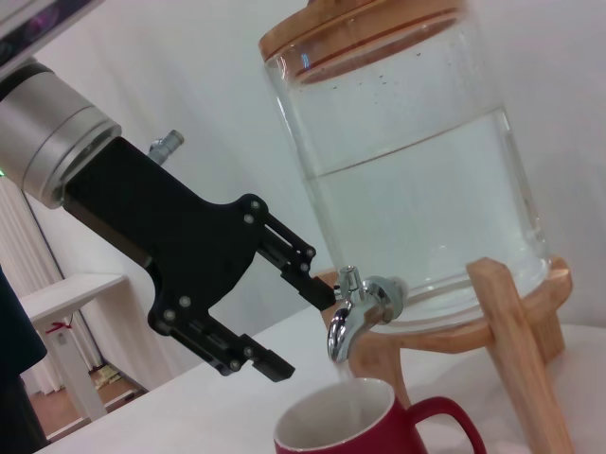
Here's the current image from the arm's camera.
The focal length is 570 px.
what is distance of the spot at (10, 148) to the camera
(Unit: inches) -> Approximately 11.2 in
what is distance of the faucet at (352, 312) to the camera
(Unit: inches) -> Approximately 15.2 in
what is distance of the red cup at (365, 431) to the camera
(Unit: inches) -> Approximately 13.4 in
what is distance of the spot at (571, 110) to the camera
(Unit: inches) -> Approximately 19.3 in
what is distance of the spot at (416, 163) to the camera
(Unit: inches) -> Approximately 14.7 in
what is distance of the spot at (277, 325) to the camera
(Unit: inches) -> Approximately 35.6 in
